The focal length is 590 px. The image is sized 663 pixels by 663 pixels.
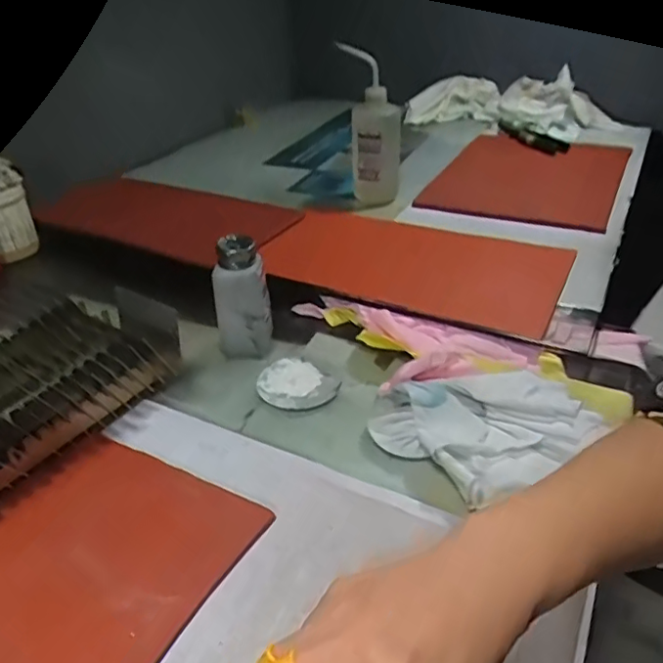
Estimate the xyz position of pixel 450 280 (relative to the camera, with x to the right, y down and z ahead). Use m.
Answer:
(0.193, -0.083, 0.950)

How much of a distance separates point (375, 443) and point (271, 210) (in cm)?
55.6

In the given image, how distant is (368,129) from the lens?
889 mm

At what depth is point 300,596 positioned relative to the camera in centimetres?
40.2

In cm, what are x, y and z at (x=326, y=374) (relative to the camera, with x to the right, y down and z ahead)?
(-0.6, 4.5, 61.6)

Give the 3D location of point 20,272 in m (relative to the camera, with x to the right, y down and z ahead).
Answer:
(-0.490, -0.093, 0.922)

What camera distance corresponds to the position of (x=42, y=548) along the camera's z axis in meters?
0.43

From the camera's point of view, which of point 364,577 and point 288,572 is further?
point 288,572

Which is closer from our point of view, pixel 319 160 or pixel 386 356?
pixel 386 356

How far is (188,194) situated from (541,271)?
60.0cm

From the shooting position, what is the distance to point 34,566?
1.384ft

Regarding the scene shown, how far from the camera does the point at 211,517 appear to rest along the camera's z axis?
0.45 meters

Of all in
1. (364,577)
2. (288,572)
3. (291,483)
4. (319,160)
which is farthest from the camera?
(319,160)

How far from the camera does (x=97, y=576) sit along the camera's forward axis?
414mm

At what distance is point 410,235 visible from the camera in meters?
0.88

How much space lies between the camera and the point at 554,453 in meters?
0.49

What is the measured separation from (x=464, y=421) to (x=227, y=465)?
0.21 m

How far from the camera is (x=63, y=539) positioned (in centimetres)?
44.2

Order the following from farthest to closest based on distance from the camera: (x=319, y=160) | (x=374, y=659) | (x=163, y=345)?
(x=319, y=160)
(x=163, y=345)
(x=374, y=659)

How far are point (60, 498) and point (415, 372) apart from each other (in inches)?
12.86

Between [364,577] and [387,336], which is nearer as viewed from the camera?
[364,577]

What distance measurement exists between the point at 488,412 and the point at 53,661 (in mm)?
368

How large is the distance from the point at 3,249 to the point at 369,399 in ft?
2.05
